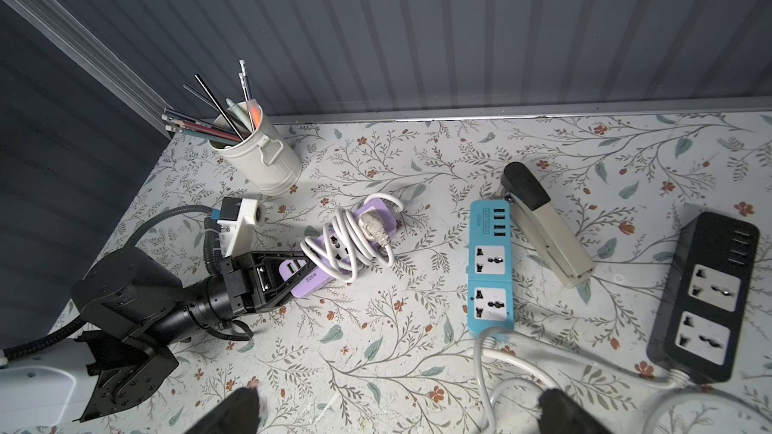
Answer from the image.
Would shoving the black power strip at pixel 694,338 rightward bring it closer to the middle of the picture?
[1] no
[2] yes
1
Moving the stapler at pixel 536,216 away from the photo's centre by pulling: which side is the puller on, right or left?
[1] left
[2] right
2
If a horizontal line sweeps down the photo from its top edge, which would it touch first, the black power strip at pixel 694,338 or the stapler at pixel 536,216?
[1] the stapler
[2] the black power strip
1
To shift a digital zoom from framing the black power strip at pixel 694,338 to framing the blue power strip at pixel 490,227, which horizontal direction must the view pan in the image, right or left?
[1] left
[2] right
1
Would tapping the stapler at pixel 536,216 from the right move it closer to the middle of the image?
[1] no
[2] yes
2
